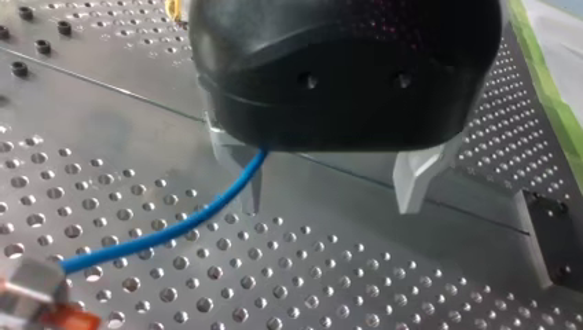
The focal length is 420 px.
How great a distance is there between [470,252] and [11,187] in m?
0.31

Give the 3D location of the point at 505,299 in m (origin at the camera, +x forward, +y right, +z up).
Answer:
(0.302, 0.151, -0.090)

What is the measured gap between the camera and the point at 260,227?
27.4 cm

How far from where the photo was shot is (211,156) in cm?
29.7

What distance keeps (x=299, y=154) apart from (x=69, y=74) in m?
0.18

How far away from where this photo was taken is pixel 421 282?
28.7 cm

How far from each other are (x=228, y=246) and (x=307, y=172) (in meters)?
0.09

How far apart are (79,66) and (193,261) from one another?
0.588 ft

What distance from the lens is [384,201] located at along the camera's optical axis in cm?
32.7

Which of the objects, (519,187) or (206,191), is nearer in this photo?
(206,191)

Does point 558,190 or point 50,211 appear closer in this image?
point 50,211

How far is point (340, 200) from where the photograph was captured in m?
0.31

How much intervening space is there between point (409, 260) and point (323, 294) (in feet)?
0.25

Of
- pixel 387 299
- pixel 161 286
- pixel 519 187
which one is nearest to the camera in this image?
pixel 161 286

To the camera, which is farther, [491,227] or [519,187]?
[519,187]

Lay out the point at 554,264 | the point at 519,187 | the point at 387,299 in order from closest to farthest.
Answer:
the point at 387,299 < the point at 554,264 < the point at 519,187

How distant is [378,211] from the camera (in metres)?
0.32

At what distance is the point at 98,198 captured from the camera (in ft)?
0.81

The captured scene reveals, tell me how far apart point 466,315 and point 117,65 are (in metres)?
0.31

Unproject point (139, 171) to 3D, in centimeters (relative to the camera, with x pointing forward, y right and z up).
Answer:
(26.9, -10.0, 0.2)

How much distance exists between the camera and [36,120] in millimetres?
268

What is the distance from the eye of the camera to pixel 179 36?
37.6 centimetres

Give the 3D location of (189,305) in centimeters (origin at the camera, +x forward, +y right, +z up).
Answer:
(22.4, -5.7, -7.0)
